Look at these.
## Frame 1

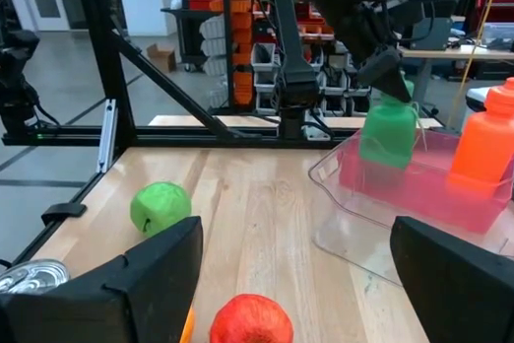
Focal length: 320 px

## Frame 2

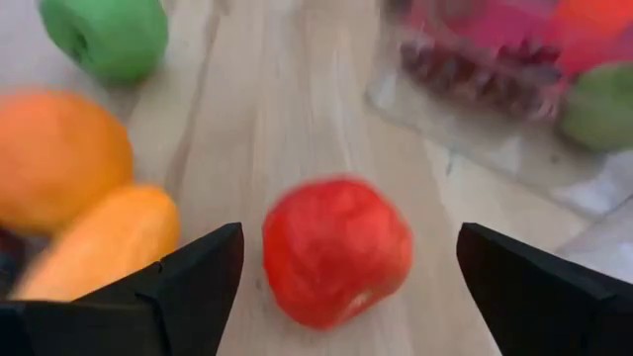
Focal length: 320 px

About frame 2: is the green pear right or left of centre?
Right.
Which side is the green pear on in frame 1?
Left.
